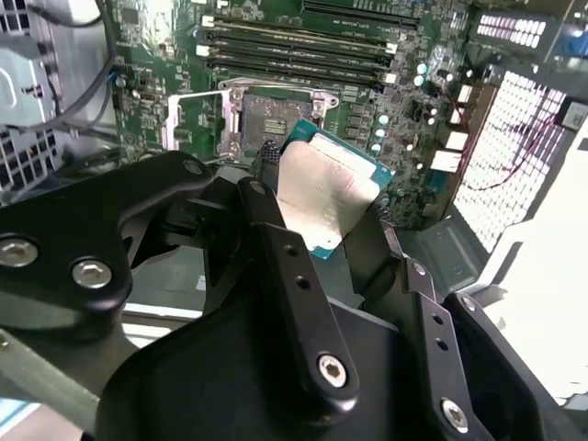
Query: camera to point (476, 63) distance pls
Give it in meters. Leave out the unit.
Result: 0.288
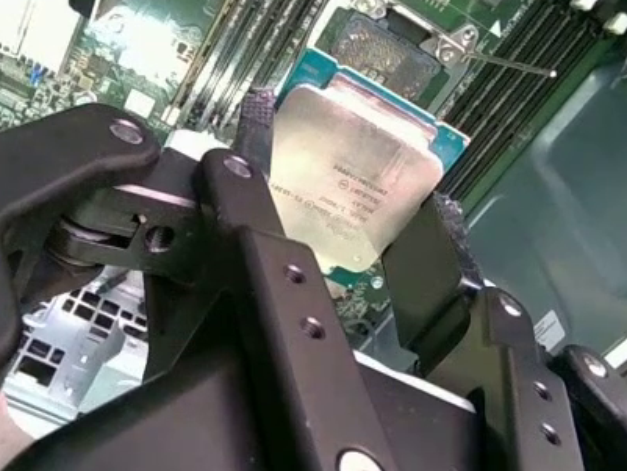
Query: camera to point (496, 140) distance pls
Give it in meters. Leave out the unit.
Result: 0.324
